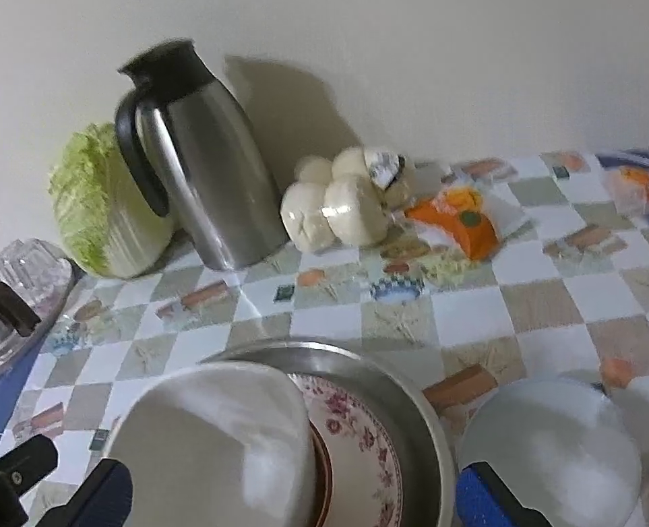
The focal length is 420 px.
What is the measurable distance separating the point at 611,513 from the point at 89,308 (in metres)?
0.632

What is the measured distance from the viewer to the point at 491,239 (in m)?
0.393

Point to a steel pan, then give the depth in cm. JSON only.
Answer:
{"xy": [425, 429], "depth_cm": 21.9}

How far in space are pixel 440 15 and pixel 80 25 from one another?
0.459m

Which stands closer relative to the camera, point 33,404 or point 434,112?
point 33,404

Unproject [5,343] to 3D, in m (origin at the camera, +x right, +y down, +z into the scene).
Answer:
(-0.489, 0.099, 0.490)

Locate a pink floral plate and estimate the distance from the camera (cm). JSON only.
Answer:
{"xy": [371, 476], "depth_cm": 22.0}

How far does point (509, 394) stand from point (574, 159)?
0.426m

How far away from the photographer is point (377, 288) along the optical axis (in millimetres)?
400

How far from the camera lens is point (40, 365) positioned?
0.454m

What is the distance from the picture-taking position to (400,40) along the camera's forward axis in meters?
0.457

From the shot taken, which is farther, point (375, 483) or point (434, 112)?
point (434, 112)

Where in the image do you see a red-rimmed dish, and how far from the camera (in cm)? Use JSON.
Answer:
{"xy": [322, 497], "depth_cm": 16.0}

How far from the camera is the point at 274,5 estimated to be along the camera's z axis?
0.434m

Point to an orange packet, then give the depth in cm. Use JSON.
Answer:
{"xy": [469, 224], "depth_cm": 39.1}

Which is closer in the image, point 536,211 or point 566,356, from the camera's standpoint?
point 566,356

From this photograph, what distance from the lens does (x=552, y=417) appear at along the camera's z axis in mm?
243

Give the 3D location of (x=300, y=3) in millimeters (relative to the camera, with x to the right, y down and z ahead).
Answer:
(-21, -320, 433)

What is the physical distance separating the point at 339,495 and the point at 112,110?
55.8 cm

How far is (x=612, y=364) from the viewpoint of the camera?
0.880 feet

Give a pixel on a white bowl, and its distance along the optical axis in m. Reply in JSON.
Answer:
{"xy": [216, 470], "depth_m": 0.191}

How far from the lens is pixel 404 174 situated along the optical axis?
46.2 cm
